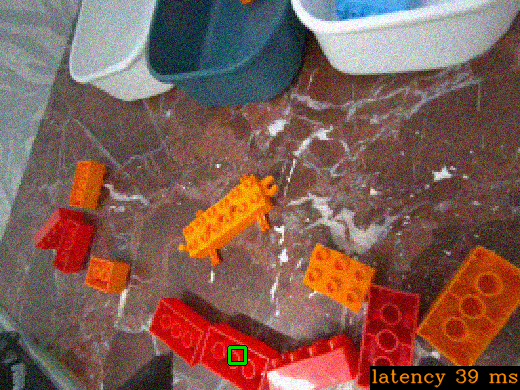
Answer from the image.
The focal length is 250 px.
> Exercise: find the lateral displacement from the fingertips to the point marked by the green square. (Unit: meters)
0.044 m left
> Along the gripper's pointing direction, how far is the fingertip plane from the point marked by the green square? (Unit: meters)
~0.082 m
